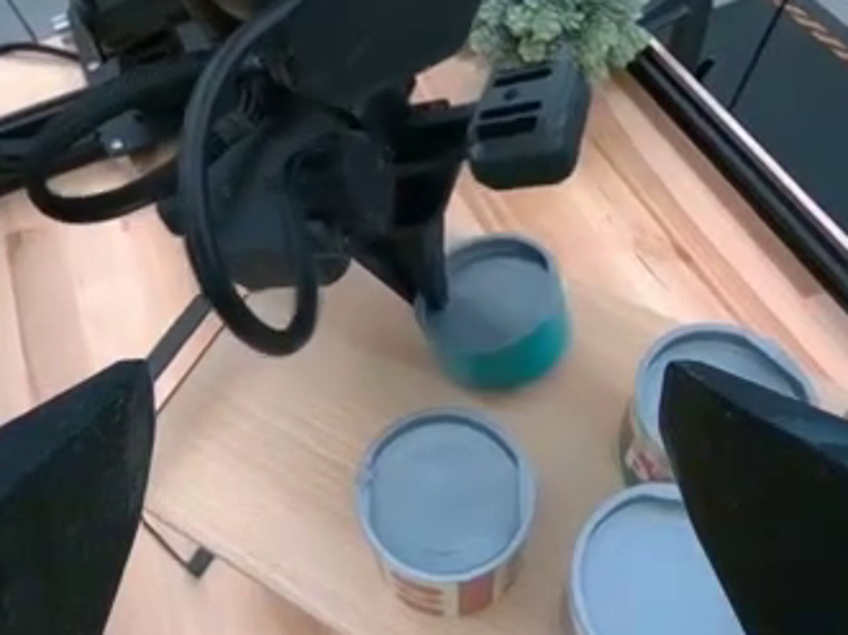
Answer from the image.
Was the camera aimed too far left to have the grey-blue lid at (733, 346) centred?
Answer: yes
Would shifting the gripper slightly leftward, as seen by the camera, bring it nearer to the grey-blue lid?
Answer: no
